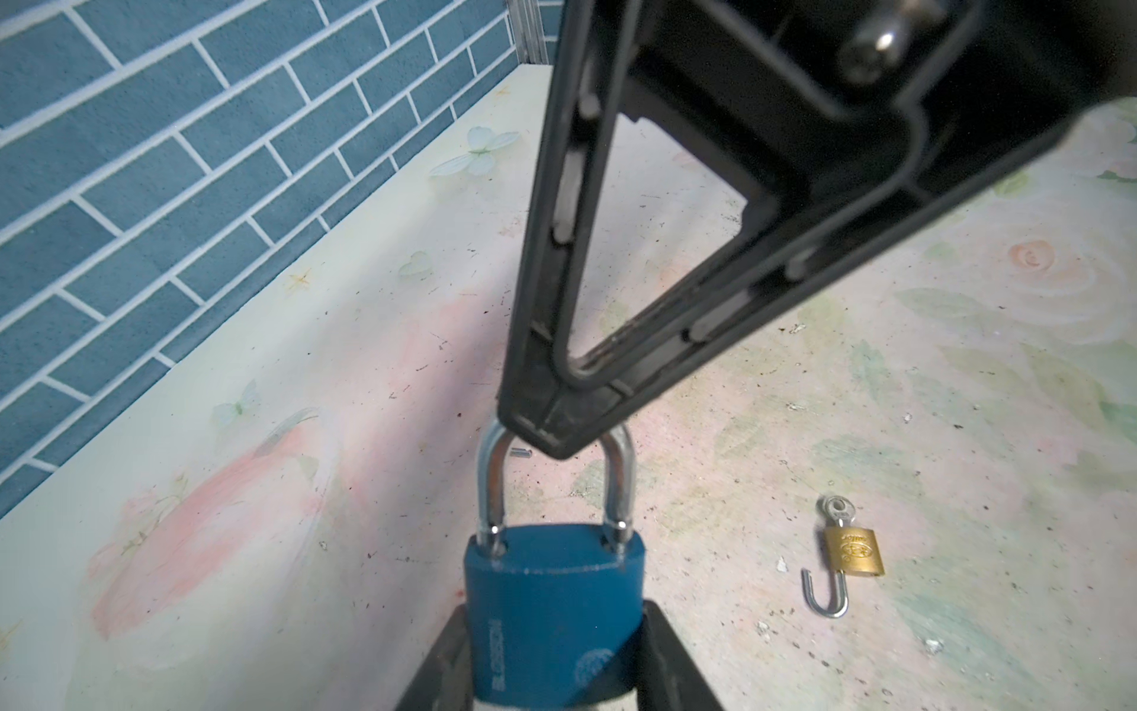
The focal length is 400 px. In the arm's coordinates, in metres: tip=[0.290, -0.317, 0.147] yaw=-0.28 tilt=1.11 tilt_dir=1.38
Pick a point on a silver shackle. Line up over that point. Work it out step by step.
Silver shackle: pixel (495, 460)
Going straight down, the gripper lands at: (549, 620)
Gap right in the image ≈ -0.004 m
Gap up in the image ≈ 0.021 m
Image right, in the arm's axes = (cos(yaw), sin(yaw)) = (cos(-0.28), sin(-0.28)) = (0.961, -0.276)
Image up, in the arm's axes = (-sin(yaw), cos(yaw)) = (0.276, 0.961)
Move = gap right × image right + gap up × image up = -0.004 × (0.961, -0.276) + 0.021 × (0.276, 0.961) = (0.002, 0.021) m
New position = tip + move = (0.290, -0.317) + (0.002, 0.021) = (0.292, -0.296) m
Distance to move = √(0.002² + 0.021²) = 0.021 m
Lined up to begin with (within 0.02 m)? 0.021 ≥ 0.02, so no
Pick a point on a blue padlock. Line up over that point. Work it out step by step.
Blue padlock: pixel (554, 581)
Going straight down, the gripper lands at: (549, 620)
Gap right in the image ≈ 0.005 m
Gap up in the image ≈ 0.002 m
Image right, in the arm's axes = (cos(yaw), sin(yaw)) = (cos(-0.28), sin(-0.28)) = (0.961, -0.276)
Image up, in the arm's axes = (-sin(yaw), cos(yaw)) = (0.276, 0.961)
Move = gap right × image right + gap up × image up = 0.005 × (0.961, -0.276) + 0.002 × (0.276, 0.961) = (0.005, 0.001) m
New position = tip + move = (0.290, -0.317) + (0.005, 0.001) = (0.295, -0.316) m
Distance to move = √(0.005² + 0.001²) = 0.005 m
Lined up to begin with (within 0.02 m)? 0.005 < 0.02, so yes
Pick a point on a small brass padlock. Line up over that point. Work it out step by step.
Small brass padlock: pixel (850, 544)
Going straight down, the gripper lands at: (549, 620)
Gap right in the image ≈ 0.130 m
Gap up in the image ≈ 0.043 m
Image right, in the arm's axes = (cos(yaw), sin(yaw)) = (cos(-0.28), sin(-0.28)) = (0.961, -0.276)
Image up, in the arm's axes = (-sin(yaw), cos(yaw)) = (0.276, 0.961)
Move = gap right × image right + gap up × image up = 0.130 × (0.961, -0.276) + 0.043 × (0.276, 0.961) = (0.137, 0.005) m
New position = tip + move = (0.290, -0.317) + (0.137, 0.005) = (0.427, -0.312) m
Distance to move = √(0.137² + 0.005²) = 0.137 m
Lined up to begin with (within 0.02 m)? 0.137 ≥ 0.02, so no
